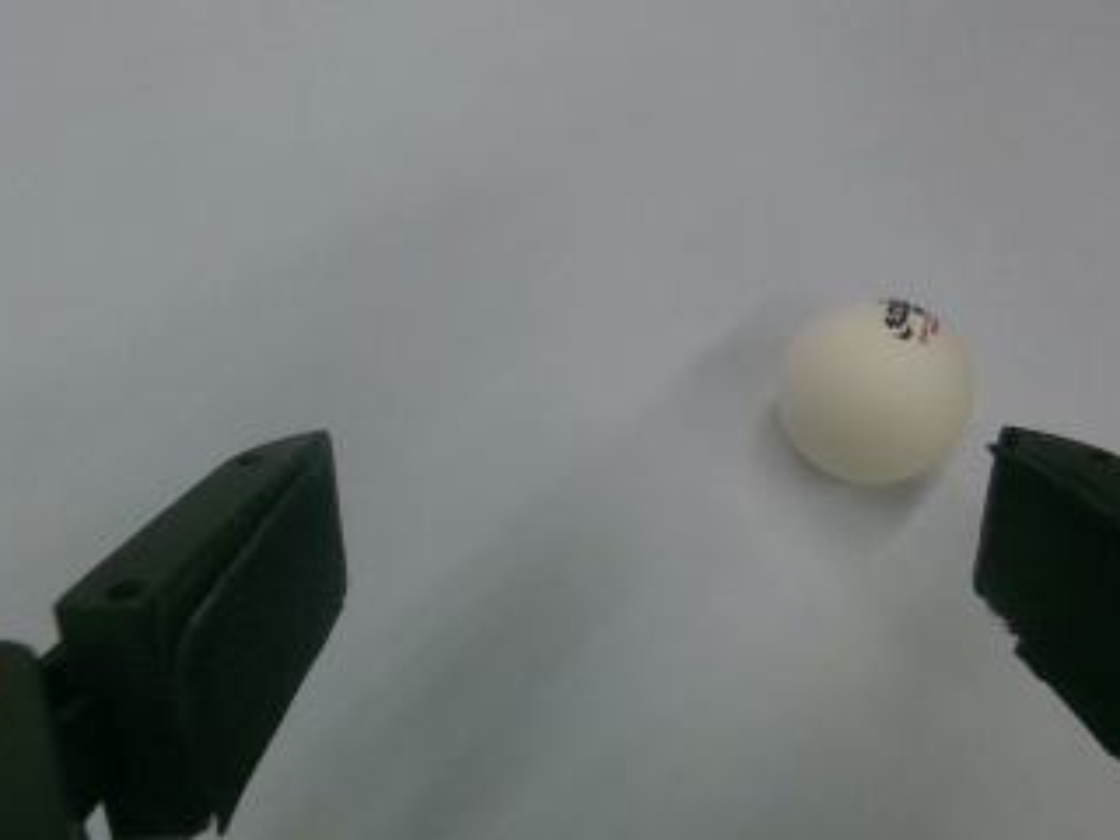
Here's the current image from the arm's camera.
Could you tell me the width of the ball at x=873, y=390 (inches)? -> 1.5
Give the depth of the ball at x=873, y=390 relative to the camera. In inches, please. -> 5.8
